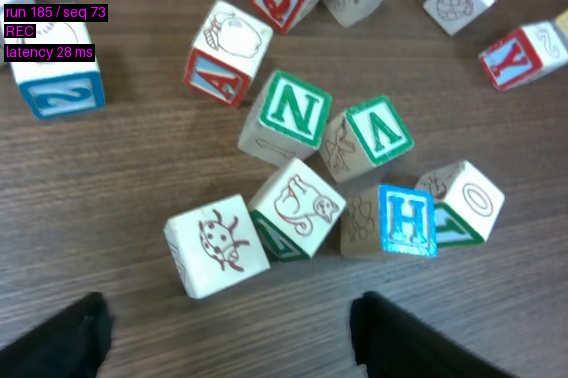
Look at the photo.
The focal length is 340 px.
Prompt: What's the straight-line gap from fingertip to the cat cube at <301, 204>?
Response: It's 0.057 meters.

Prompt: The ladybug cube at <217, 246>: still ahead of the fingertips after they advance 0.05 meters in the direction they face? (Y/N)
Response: N.

